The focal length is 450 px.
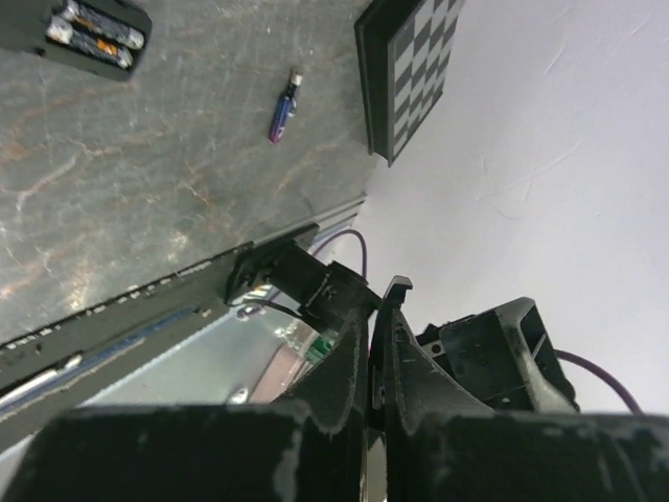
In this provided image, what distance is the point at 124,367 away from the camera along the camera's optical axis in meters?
0.445

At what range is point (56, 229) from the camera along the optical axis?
0.279 metres

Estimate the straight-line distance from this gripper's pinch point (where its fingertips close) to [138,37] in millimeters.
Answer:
183

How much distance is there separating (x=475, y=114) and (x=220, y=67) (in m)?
0.543

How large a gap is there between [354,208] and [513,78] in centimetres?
35.2

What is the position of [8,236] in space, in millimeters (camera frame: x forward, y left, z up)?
(255, 169, 7)

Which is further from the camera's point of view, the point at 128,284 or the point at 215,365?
the point at 215,365

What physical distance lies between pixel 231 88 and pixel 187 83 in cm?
4.6

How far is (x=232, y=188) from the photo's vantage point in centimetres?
42.3

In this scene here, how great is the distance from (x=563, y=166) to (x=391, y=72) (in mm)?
396

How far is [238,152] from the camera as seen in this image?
0.394 m

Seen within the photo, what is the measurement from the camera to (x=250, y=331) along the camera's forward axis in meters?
0.746

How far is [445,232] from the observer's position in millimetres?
820

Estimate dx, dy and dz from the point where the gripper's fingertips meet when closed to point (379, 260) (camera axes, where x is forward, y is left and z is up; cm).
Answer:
(74.6, -7.8, -0.1)

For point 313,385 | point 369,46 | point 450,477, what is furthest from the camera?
point 369,46

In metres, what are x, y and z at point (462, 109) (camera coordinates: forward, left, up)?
(0.747, -0.218, 0.240)

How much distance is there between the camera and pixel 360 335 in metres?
0.108

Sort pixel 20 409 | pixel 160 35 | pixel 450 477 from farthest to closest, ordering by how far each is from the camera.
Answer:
pixel 20 409 > pixel 160 35 > pixel 450 477

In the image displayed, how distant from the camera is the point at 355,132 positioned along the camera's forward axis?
611 millimetres

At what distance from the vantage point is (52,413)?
0.388m

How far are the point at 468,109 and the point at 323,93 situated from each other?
0.378m

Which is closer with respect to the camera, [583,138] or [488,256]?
[583,138]

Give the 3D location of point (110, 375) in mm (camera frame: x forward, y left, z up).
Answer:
(431, 201, -113)

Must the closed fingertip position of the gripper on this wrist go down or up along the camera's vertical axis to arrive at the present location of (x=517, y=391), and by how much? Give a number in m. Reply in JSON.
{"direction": "down", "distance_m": 0.064}

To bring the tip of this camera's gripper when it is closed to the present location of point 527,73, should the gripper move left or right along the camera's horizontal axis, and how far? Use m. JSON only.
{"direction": "right", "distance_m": 0.295}

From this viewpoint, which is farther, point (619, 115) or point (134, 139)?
point (619, 115)

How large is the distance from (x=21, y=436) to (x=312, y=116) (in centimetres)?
36.8
